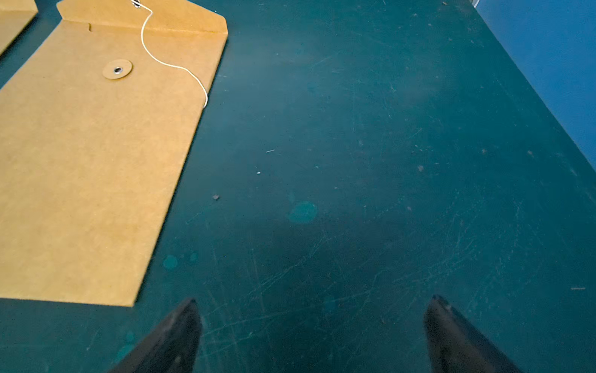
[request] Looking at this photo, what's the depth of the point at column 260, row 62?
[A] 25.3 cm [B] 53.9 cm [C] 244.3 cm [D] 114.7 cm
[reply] [A]
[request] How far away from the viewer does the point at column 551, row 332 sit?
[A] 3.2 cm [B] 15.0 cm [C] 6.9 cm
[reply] [B]
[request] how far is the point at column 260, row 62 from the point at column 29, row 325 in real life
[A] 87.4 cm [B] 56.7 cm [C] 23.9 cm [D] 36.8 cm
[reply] [C]
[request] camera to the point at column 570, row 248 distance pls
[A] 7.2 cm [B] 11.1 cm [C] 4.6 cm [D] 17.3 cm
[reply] [D]
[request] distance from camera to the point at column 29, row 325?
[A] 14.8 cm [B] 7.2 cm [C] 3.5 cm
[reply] [A]
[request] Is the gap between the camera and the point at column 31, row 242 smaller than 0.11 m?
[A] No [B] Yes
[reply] [A]
